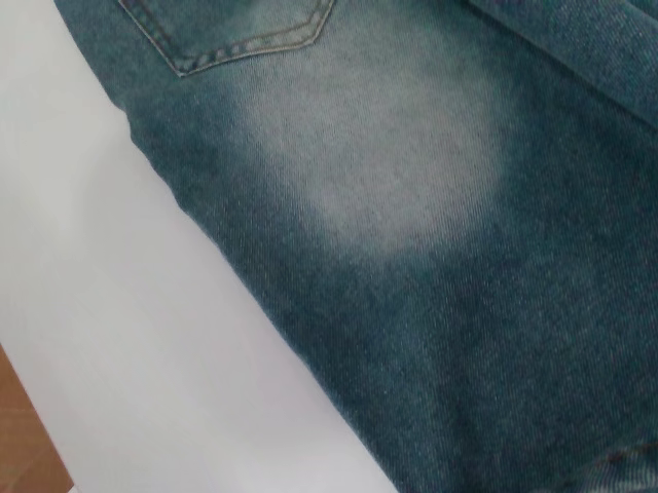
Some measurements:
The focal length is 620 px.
Does the point at x=130, y=64 lie farther from the camera than the point at x=379, y=295? yes
Estimate depth: the point at x=92, y=393. A rough figure will do. 23 cm
Work out whether the point at x=134, y=387 or the point at x=541, y=391 is the more distant one. the point at x=134, y=387
Depth of the point at x=488, y=467 from the viewer? A rough figure will do. 17 cm
the point at x=86, y=148 further than 20 cm from cam yes
